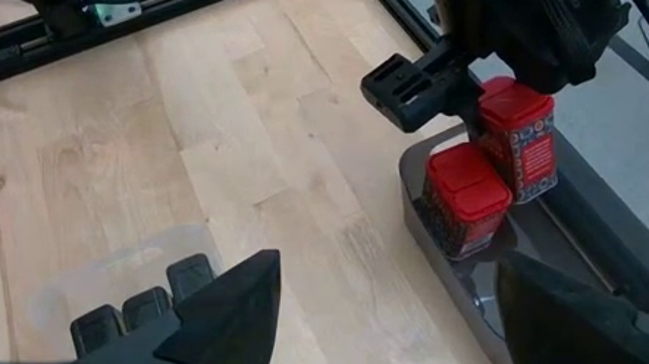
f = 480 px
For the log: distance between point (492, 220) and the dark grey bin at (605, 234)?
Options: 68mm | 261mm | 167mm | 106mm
106mm
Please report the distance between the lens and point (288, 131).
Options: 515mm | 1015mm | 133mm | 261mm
515mm
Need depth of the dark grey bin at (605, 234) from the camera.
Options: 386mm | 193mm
386mm
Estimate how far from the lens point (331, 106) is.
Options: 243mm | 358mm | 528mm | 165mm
528mm
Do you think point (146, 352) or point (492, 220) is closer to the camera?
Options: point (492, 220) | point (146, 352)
point (146, 352)
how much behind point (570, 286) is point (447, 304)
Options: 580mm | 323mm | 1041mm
323mm
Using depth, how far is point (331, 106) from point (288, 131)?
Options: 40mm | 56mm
56mm
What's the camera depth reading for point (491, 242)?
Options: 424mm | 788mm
424mm
